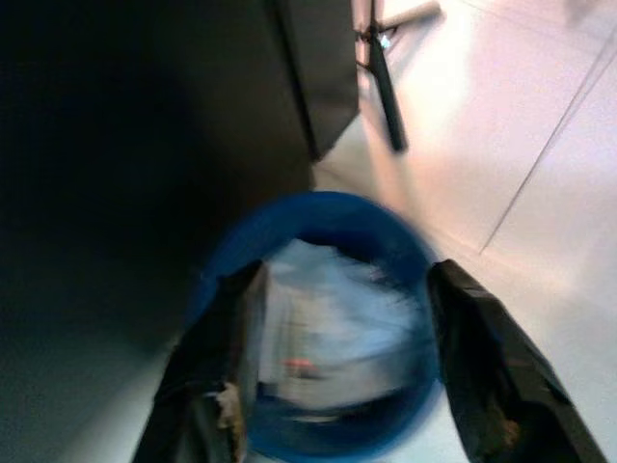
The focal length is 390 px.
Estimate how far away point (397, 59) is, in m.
0.821
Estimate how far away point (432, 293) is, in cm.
9.8
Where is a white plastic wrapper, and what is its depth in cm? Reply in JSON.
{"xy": [337, 346], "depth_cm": 51.7}
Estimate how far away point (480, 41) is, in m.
0.829
